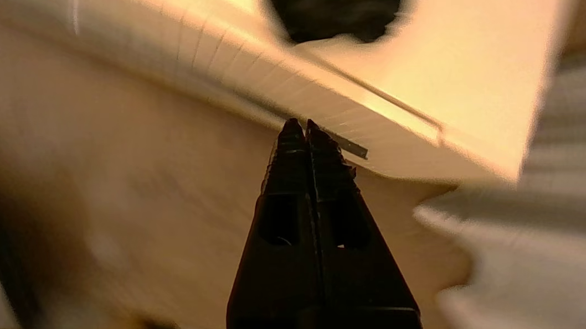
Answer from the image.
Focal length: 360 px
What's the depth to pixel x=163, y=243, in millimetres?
715 millimetres
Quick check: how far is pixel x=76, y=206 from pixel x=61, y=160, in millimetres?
92 millimetres
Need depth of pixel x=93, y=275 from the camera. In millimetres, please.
673 millimetres
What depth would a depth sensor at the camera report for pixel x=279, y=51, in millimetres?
327 millimetres
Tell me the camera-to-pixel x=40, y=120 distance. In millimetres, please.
633 millimetres
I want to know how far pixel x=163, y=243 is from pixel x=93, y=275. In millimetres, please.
143 millimetres
